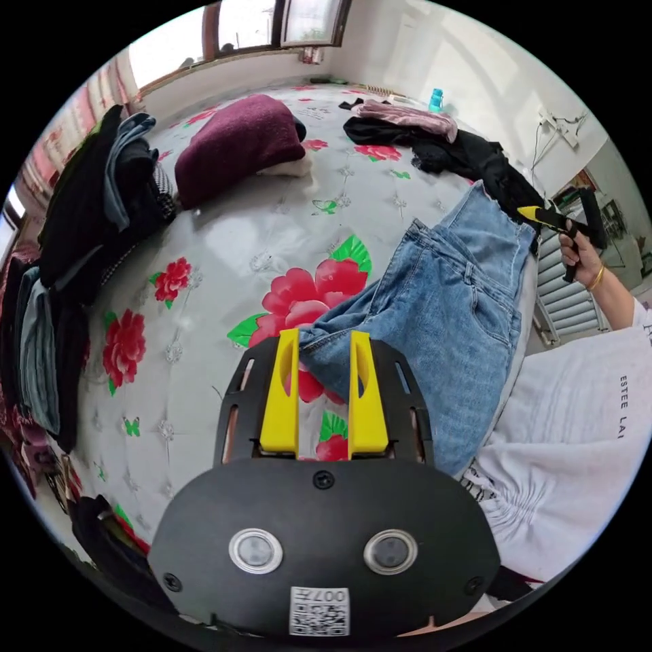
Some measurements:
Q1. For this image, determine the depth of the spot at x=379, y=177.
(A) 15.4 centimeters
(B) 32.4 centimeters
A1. B

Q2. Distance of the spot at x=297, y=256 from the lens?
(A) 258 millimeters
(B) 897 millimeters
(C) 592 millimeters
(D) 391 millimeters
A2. A

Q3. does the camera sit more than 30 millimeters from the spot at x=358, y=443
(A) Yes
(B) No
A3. A

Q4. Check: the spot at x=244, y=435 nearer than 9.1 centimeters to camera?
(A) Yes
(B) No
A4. A

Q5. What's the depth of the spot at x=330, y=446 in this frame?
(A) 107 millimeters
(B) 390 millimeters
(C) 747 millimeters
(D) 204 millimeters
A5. D

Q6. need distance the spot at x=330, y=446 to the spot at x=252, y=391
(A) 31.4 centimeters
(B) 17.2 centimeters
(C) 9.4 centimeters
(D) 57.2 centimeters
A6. B

